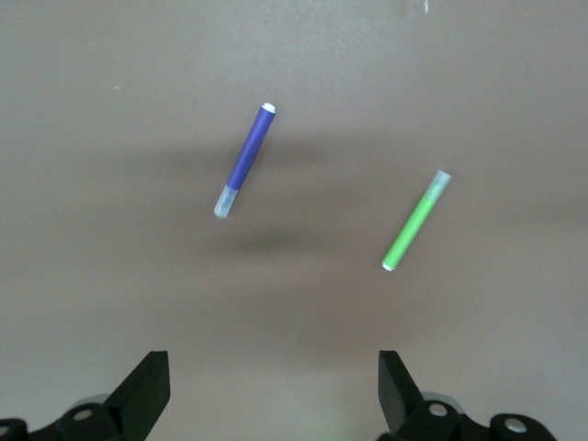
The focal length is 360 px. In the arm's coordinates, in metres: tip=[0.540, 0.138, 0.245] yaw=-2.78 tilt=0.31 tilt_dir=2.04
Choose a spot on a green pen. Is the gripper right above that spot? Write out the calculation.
Green pen: pixel (417, 218)
Where the gripper would land: (278, 192)
Offset right in the picture ~ 0.158 m
Offset up in the picture ~ -0.033 m
Picture right, in the arm's axes = (cos(yaw), sin(yaw)) = (cos(-2.78), sin(-2.78)) = (-0.935, -0.354)
Picture up, in the arm's axes = (-sin(yaw), cos(yaw)) = (0.354, -0.935)
Move = offset right * picture right + offset up * picture up = 0.158 * (-0.935, -0.354) + (-0.033) * (0.354, -0.935) = (-0.159, -0.025) m
Target = tip + move = (0.540, 0.138) + (-0.159, -0.025) = (0.381, 0.113) m
Length of the move = sqrt((-0.159)**2 + (-0.025)**2) = 0.161 m
Lined up (within 0.02 m)? 0.161 >= 0.02, so no
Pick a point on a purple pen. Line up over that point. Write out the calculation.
Purple pen: pixel (266, 114)
Where the gripper would land: (278, 192)
Offset right in the picture ~ -0.009 m
Offset up in the picture ~ 0.085 m
Picture right, in the arm's axes = (cos(yaw), sin(yaw)) = (cos(-2.78), sin(-2.78)) = (-0.935, -0.354)
Picture up, in the arm's axes = (-sin(yaw), cos(yaw)) = (0.354, -0.935)
Move = offset right * picture right + offset up * picture up = -0.009 * (-0.935, -0.354) + 0.085 * (0.354, -0.935) = (0.039, -0.076) m
Target = tip + move = (0.540, 0.138) + (0.039, -0.076) = (0.579, 0.062) m
Length of the move = sqrt(0.039**2 + (-0.076)**2) = 0.085 m
Already lined up (within 0.02 m)? 0.085 >= 0.02, so no
